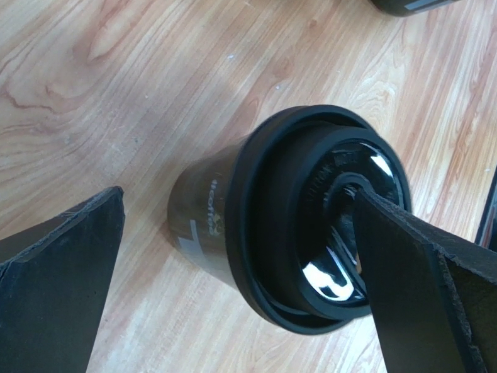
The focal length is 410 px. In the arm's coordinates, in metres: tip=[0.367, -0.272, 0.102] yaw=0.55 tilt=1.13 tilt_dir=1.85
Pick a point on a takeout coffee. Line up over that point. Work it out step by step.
Takeout coffee: at (285, 222)
Where the gripper would land: (237, 202)
Gap right in the image ≈ 0.010 m
Gap up in the image ≈ -0.007 m
Image right, in the arm's axes = (cos(yaw), sin(yaw)) = (cos(0.55), sin(0.55)) = (0.853, 0.523)
Image up, in the arm's axes = (-sin(yaw), cos(yaw)) = (-0.523, 0.853)
Move = gap right × image right + gap up × image up = 0.010 × (0.853, 0.523) + (-0.007) × (-0.523, 0.853) = (0.012, -0.001) m
New position = tip + move = (0.367, -0.272) + (0.012, -0.001) = (0.379, -0.273) m
Distance to move = √(0.012² + (-0.001)²) = 0.012 m
Lined up before moving (within 0.02 m)? 0.012 < 0.02, so yes
